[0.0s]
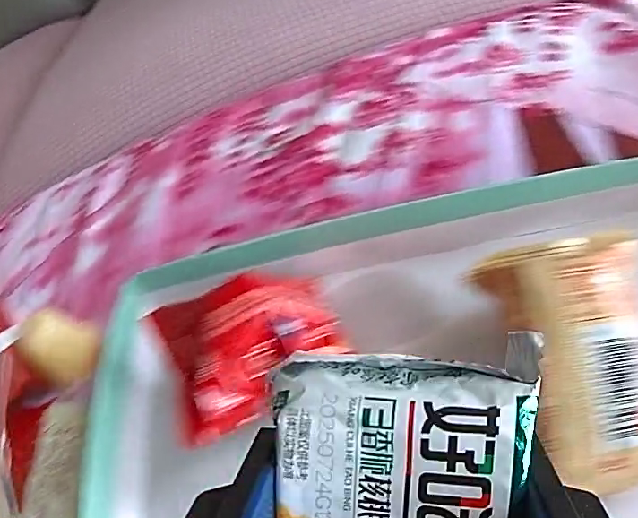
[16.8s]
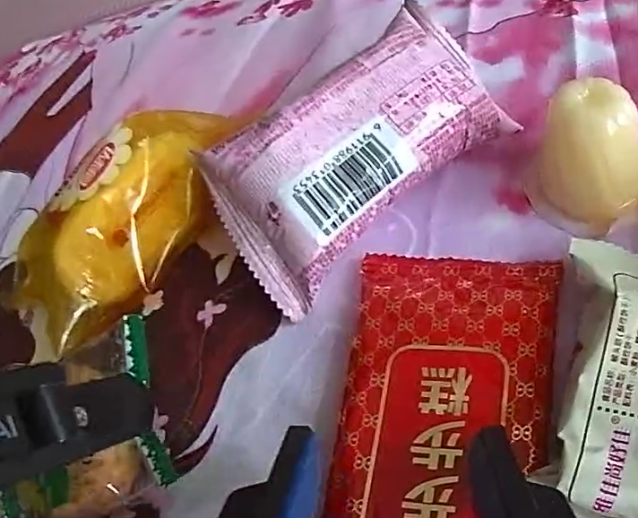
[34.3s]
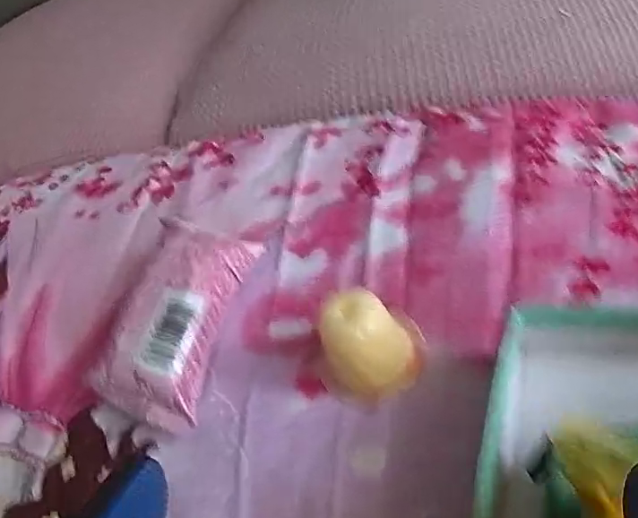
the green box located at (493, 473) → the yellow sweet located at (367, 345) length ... 7 cm
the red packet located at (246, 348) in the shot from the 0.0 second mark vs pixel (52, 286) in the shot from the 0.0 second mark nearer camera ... the red packet located at (246, 348) in the shot from the 0.0 second mark
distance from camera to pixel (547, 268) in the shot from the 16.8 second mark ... 14 cm
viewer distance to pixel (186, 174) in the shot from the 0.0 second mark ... 34 cm
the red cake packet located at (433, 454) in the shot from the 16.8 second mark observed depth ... 13 cm
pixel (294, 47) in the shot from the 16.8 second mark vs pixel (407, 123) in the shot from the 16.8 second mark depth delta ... 9 cm
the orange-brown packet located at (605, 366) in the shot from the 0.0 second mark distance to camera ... 14 cm
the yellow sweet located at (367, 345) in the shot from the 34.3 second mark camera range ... 21 cm
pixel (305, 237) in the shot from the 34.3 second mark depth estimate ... 29 cm
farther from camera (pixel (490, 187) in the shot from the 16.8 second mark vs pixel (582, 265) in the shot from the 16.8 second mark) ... pixel (490, 187) in the shot from the 16.8 second mark
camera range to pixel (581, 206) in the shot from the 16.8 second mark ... 15 cm
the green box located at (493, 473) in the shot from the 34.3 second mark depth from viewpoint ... 17 cm
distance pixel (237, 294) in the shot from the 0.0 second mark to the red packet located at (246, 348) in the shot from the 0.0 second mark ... 2 cm
